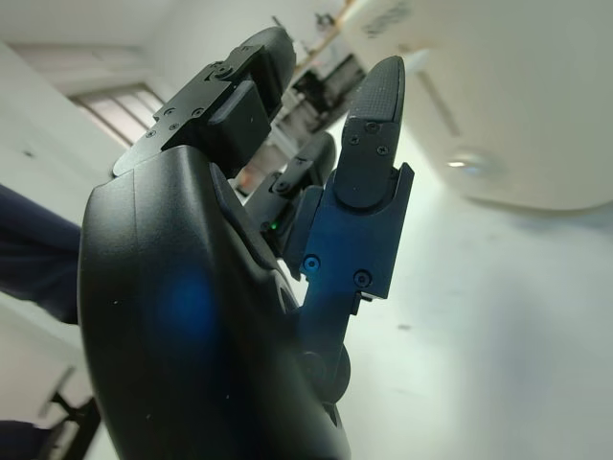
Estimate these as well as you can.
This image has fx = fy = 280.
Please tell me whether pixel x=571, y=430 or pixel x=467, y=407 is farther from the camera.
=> pixel x=467, y=407
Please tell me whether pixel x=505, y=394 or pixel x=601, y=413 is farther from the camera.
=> pixel x=505, y=394
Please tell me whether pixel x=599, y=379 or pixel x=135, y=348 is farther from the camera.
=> pixel x=599, y=379
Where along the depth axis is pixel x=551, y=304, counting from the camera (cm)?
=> 13.5
